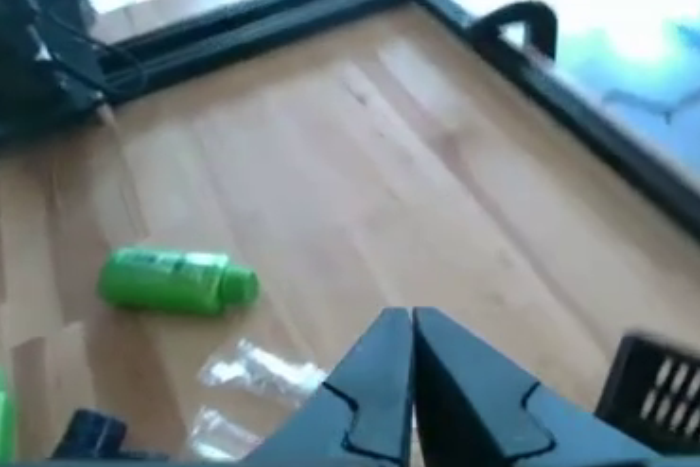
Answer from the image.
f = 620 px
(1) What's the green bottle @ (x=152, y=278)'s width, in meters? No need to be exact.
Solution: approximately 0.04 meters
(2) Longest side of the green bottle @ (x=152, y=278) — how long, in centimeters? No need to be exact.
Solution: approximately 10 centimeters
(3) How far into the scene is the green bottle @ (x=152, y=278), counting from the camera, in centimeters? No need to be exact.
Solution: approximately 38 centimeters
